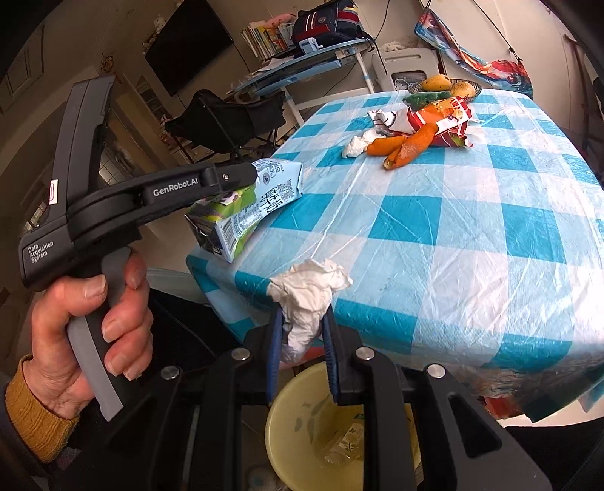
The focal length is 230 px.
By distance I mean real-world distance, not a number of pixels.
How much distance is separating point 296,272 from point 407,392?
79mm

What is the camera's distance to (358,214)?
0.649ft

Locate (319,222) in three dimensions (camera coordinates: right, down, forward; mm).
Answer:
(16, -29, 211)

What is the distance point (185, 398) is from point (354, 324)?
11.1 cm

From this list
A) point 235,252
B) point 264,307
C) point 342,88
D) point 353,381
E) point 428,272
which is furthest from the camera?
point 342,88

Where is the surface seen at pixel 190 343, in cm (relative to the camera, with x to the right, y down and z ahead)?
(-17.4, 14.0, 31.6)

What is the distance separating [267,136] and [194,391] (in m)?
1.58

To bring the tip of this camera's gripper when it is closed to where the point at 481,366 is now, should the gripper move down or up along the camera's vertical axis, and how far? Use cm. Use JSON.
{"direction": "down", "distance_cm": 3.6}

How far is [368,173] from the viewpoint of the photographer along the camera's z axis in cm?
23.2

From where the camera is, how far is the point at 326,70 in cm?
85.0

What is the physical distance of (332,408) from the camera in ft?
1.27

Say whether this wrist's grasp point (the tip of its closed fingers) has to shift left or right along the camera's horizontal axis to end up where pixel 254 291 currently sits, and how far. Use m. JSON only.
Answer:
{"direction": "left", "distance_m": 0.042}

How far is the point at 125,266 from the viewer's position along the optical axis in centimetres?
10.8

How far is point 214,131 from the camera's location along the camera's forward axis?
0.93 meters

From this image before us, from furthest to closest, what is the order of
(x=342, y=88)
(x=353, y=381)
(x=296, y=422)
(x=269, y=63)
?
(x=342, y=88), (x=269, y=63), (x=296, y=422), (x=353, y=381)

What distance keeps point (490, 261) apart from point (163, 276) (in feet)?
2.20

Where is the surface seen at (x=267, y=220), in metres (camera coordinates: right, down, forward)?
(-0.037, -0.037, 0.252)

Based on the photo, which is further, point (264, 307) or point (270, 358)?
point (264, 307)

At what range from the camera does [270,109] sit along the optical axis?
984 millimetres

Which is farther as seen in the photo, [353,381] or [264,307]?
[264,307]

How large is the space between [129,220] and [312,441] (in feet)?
1.43

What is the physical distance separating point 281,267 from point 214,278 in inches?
3.74

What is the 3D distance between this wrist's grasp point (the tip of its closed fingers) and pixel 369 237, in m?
0.08

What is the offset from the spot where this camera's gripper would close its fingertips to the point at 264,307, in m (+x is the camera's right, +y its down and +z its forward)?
(-0.036, 0.013, 0.082)

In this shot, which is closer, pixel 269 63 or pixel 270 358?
pixel 270 358

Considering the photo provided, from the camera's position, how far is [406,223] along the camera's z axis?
0.17 m

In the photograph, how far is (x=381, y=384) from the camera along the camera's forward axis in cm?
6.2
